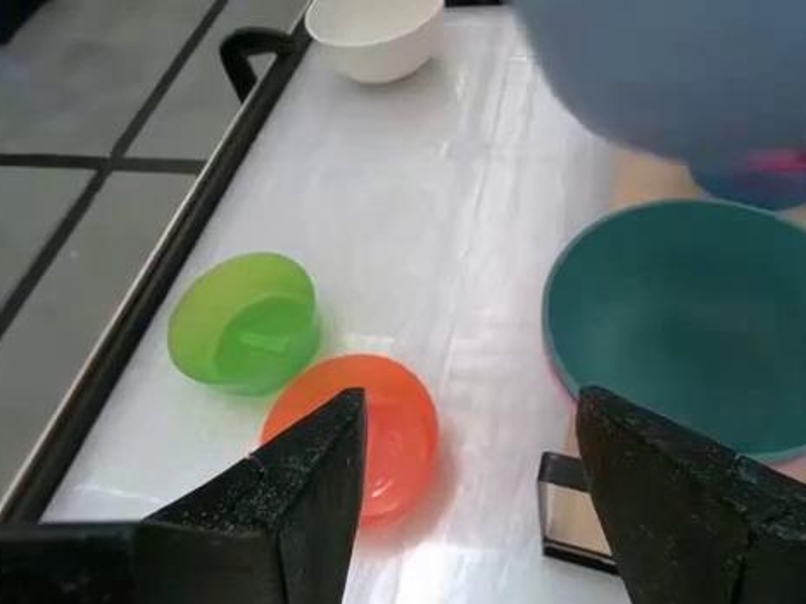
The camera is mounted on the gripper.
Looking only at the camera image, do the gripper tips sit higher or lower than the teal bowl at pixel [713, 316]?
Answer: lower
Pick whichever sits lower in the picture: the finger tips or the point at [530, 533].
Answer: the point at [530, 533]
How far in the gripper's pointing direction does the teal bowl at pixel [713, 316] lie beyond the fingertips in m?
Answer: 0.188
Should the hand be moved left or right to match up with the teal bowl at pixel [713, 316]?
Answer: right
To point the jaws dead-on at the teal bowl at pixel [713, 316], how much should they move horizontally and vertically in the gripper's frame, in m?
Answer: 0.148 right, 0.048 down
